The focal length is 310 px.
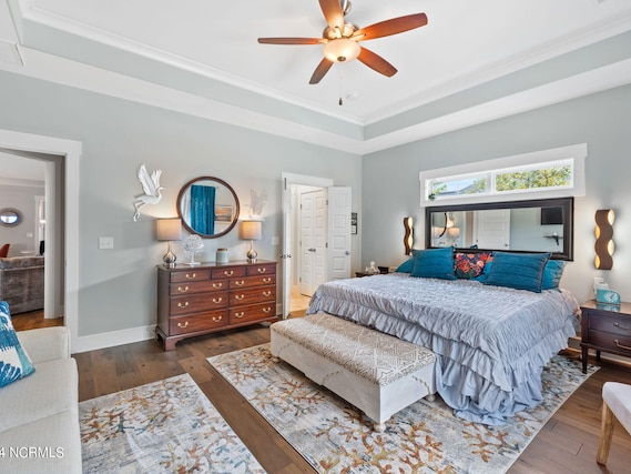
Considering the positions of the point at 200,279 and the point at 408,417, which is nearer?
the point at 408,417

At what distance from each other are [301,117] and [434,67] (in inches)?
69.9

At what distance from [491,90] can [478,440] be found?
347 cm

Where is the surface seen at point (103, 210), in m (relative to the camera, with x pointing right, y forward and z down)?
(-2.37, 3.53, -0.30)

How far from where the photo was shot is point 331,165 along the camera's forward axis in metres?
5.49

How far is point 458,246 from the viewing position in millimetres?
4412

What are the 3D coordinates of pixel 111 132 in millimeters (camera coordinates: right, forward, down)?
(-2289, 3541, -1171)

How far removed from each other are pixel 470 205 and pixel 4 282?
6912 mm

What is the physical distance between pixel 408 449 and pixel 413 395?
405 millimetres

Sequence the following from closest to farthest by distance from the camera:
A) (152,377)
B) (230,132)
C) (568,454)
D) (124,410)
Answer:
(568,454) < (124,410) < (152,377) < (230,132)

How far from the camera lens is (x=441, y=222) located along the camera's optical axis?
15.2ft

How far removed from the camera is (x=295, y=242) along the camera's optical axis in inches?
272

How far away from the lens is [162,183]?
3882mm

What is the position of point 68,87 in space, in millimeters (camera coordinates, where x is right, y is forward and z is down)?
(-2589, 3311, -1569)

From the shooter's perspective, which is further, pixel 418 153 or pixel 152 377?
pixel 418 153

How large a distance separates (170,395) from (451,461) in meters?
2.08

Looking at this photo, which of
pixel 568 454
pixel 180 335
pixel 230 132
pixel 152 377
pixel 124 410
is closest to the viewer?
pixel 568 454

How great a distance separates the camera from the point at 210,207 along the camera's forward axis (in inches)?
166

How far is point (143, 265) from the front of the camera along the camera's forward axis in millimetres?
3781

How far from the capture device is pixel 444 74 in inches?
143

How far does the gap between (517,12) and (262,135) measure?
3.25 metres

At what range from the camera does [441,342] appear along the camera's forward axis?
2448 millimetres
